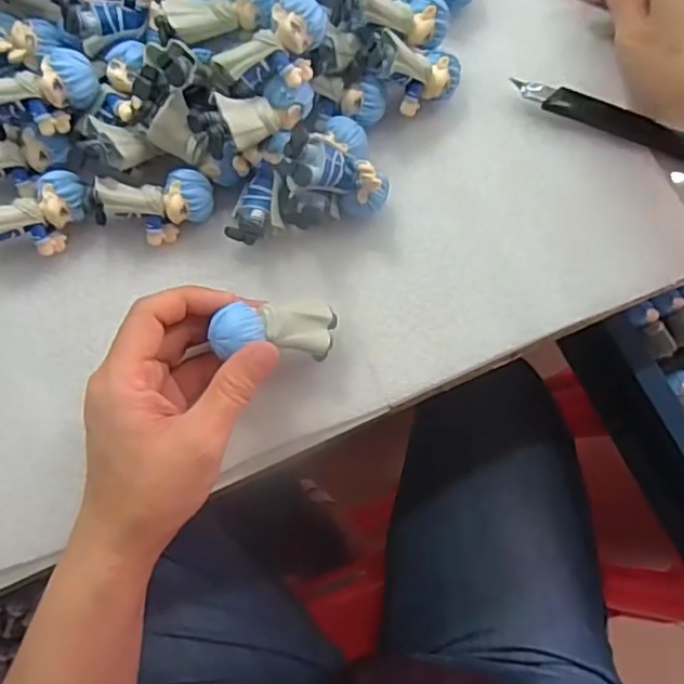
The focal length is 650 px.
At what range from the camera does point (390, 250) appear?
0.355 metres

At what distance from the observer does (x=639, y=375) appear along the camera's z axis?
505 mm

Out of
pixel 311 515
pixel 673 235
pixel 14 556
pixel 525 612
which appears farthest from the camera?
pixel 311 515

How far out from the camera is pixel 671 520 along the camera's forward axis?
567mm

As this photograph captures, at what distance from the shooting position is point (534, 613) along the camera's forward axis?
485mm

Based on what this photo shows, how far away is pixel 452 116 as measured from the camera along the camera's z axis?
0.375 metres

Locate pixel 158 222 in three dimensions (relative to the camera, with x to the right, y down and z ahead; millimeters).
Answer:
(-96, -62, 340)

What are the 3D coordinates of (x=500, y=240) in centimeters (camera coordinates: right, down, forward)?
(8.7, -5.5, 35.5)

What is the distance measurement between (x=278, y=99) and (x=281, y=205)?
0.173 feet

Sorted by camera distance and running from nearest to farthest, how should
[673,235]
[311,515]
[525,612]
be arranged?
[673,235] < [525,612] < [311,515]

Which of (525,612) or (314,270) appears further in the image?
(525,612)

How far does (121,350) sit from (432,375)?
6.04 inches

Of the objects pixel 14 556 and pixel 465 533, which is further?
pixel 465 533

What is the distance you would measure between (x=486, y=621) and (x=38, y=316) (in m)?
0.375

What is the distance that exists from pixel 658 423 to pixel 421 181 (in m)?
0.289

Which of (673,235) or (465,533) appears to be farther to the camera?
(465,533)

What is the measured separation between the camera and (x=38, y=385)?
32.9cm

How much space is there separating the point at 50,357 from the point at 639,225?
0.322 m

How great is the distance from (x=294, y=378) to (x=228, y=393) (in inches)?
2.37

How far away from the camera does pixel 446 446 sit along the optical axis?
1.975 ft

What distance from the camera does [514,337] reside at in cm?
33.9

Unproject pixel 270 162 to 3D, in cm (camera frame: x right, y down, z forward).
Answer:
(-3.7, -9.3, 33.8)

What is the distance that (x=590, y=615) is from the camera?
50.9cm
